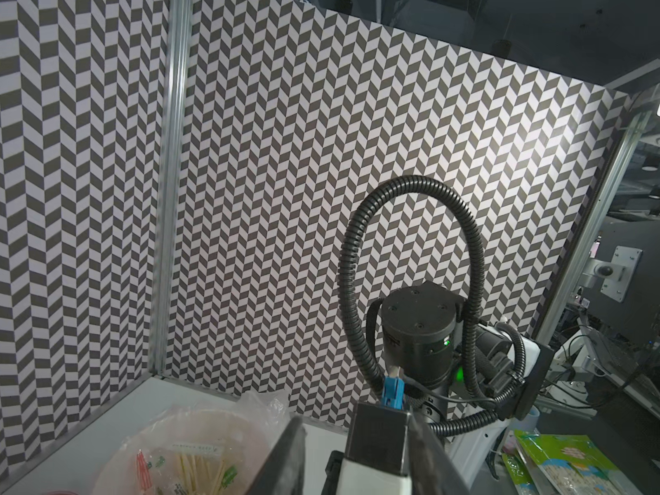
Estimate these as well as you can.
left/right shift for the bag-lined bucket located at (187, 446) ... left: 22.0 centimetres
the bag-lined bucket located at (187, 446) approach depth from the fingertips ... 18.0 centimetres
